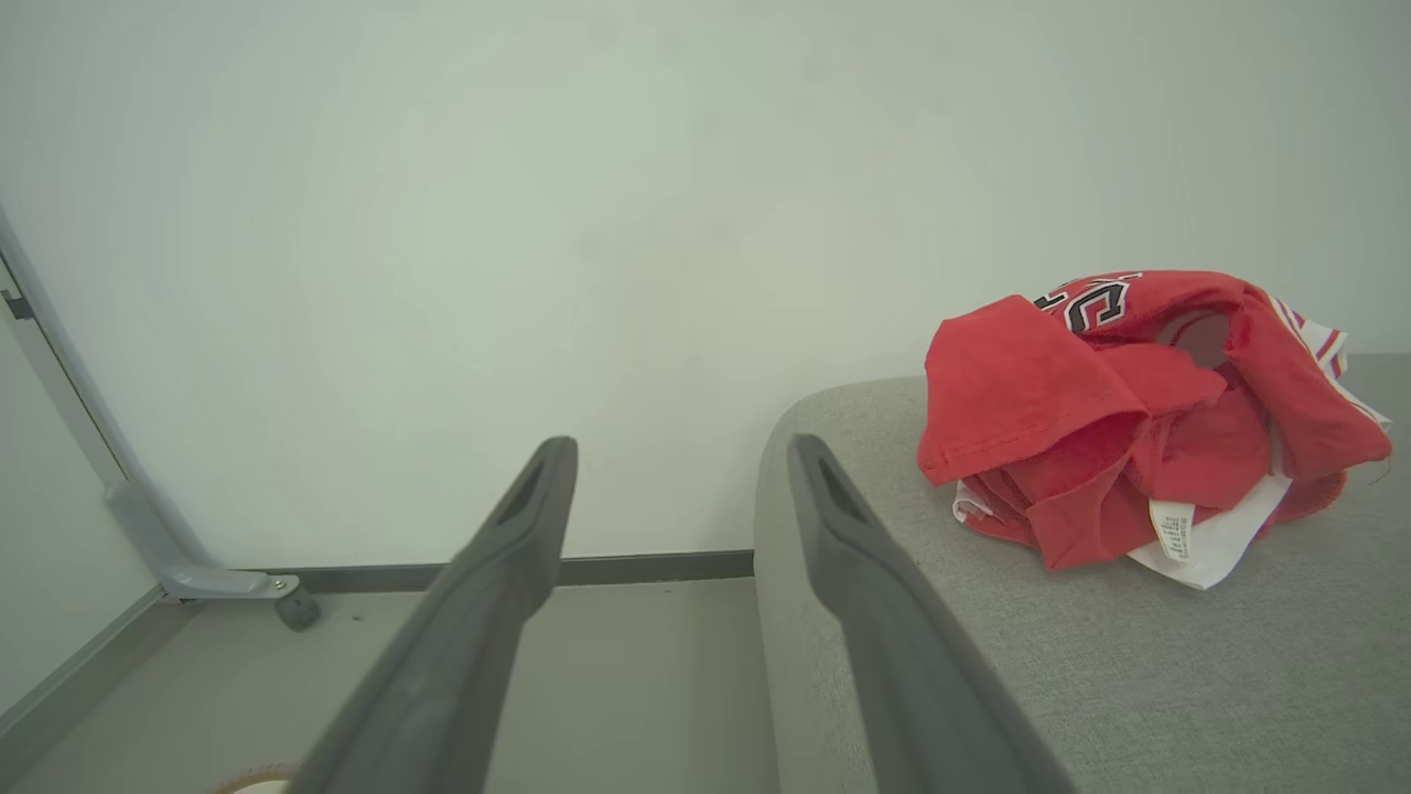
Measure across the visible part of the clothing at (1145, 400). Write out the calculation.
Actual span ~ 12.8 cm
Endpoints: (1124, 272), (1162, 501)
Span in the image = sqrt((1162 - 1124)**2 + (501 - 272)**2) = 232 px
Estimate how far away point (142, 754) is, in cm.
61.5
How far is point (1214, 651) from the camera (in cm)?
24.5
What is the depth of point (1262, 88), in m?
0.490
